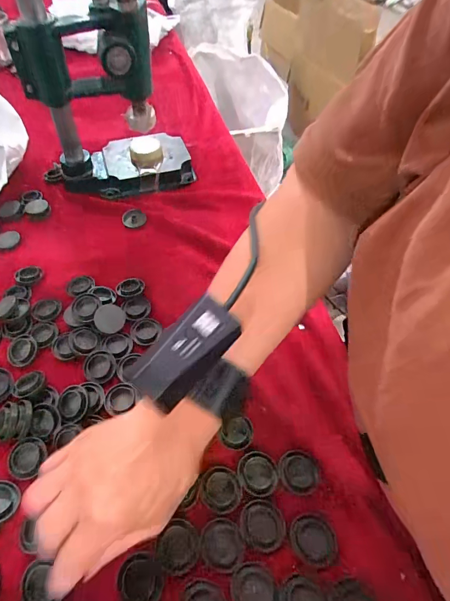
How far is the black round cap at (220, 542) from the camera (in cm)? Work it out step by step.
Edges: (222, 518), (222, 572)
True size ≈ 4.0 cm
Size in the image = 572 − 518 = 54 px
Focal length ≈ 360 px
Depth = focal length × true size / size in the image = 360 × 4.0 / 54 = 26.7 cm
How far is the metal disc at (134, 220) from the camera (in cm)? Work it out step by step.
Edges: (121, 219), (147, 219)
True size ≈ 3.5 cm
Size in the image = 147 − 121 = 26 px
Depth = focal length × true size / size in the image = 360 × 3.5 / 26 = 48.5 cm
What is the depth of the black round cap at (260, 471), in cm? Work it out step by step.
Edges: (257, 451), (257, 497)
True size ≈ 3.7 cm
Size in the image = 497 − 451 = 46 px
Depth = focal length × true size / size in the image = 360 × 3.7 / 46 = 29.0 cm
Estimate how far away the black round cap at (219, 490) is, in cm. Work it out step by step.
Edges: (221, 466), (221, 514)
True size ≈ 3.9 cm
Size in the image = 514 − 466 = 48 px
Depth = focal length × true size / size in the image = 360 × 3.9 / 48 = 29.2 cm
